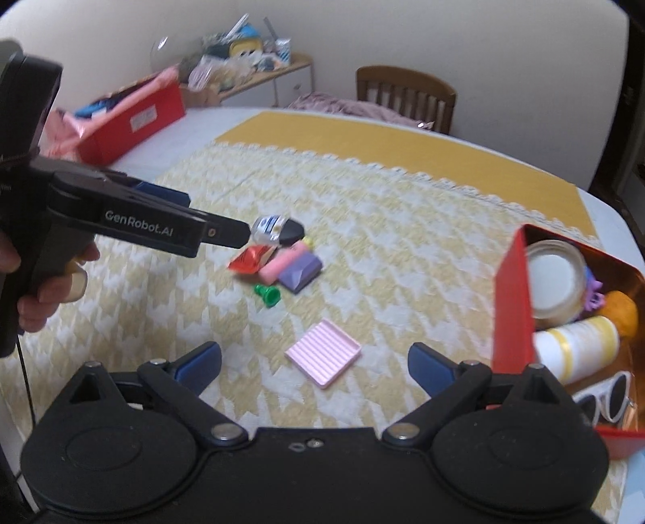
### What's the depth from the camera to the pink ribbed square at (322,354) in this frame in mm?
about 216 millimeters

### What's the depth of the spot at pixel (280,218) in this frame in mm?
about 307 millimeters

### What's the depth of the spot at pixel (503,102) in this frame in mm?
about 831 millimeters

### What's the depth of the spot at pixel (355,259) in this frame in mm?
about 284 millimeters

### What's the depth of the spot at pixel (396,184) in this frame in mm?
about 369 millimeters

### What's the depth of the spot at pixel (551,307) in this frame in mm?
about 182 millimeters

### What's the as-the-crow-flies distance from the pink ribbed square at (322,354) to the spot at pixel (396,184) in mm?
about 253 millimeters

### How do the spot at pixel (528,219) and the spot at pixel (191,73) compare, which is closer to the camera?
the spot at pixel (528,219)

